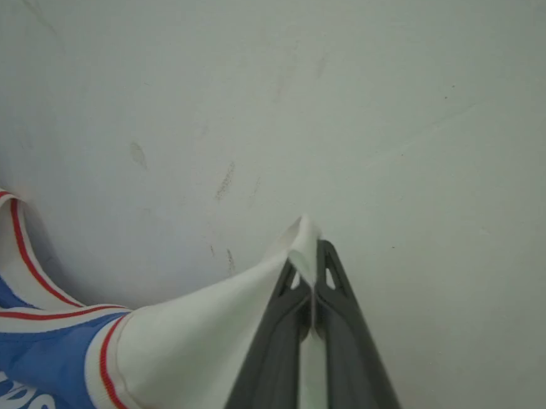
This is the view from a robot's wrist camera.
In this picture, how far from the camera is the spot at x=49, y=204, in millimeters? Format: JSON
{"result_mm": 250}
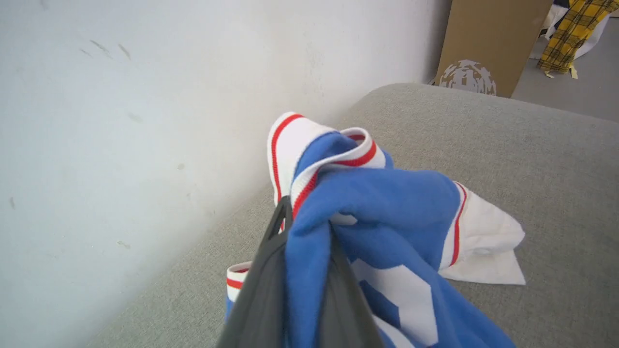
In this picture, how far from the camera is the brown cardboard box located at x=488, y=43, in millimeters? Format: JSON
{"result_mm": 725}
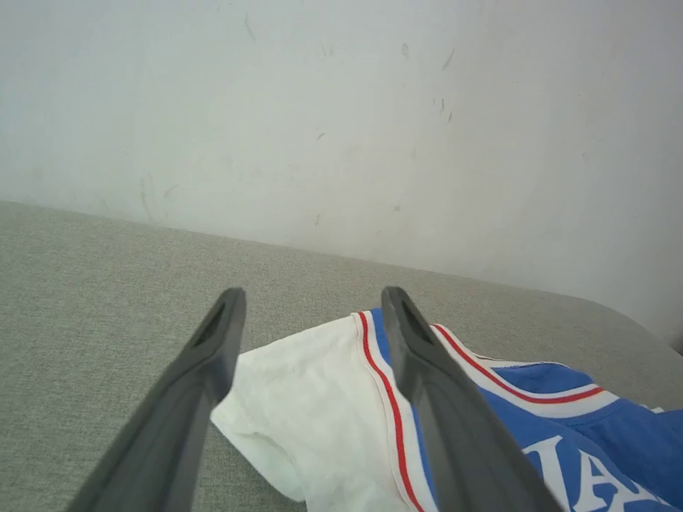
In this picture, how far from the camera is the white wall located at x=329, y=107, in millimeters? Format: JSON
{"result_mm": 487}
